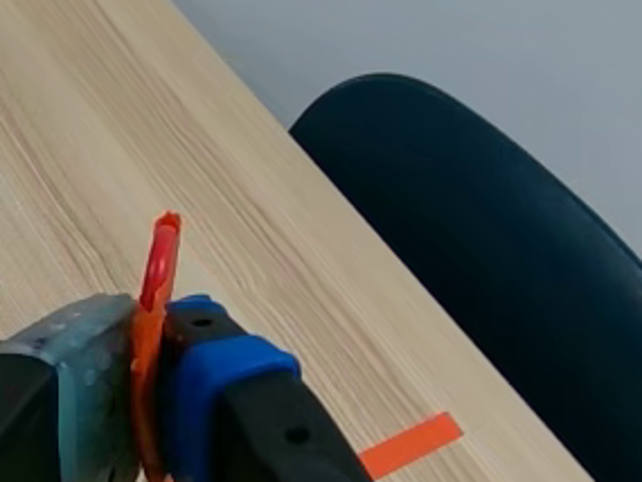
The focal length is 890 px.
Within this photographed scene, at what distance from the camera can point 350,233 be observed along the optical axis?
2.208ft

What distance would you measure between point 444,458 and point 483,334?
0.135 m

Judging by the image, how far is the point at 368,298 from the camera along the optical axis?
0.630 meters

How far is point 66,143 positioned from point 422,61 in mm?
504

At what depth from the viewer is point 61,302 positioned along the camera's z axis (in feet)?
1.756

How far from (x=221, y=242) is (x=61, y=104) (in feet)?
0.557

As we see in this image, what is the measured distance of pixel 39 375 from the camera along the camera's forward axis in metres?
0.096

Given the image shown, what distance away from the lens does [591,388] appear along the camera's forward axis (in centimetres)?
62.2

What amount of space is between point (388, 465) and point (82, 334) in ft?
1.477

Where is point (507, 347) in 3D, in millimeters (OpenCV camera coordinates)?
(135, 79, 654)

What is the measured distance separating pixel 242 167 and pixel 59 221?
0.158m

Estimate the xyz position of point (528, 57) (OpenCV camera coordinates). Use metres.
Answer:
(0.228, -0.203, 1.027)

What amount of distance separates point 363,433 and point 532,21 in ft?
1.988

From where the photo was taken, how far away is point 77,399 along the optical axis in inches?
4.07

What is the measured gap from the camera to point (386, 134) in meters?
0.713

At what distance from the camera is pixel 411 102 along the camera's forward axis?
28.03 inches

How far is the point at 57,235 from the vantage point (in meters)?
0.572

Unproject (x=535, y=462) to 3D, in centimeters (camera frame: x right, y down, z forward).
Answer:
(13.8, 14.4, 57.6)
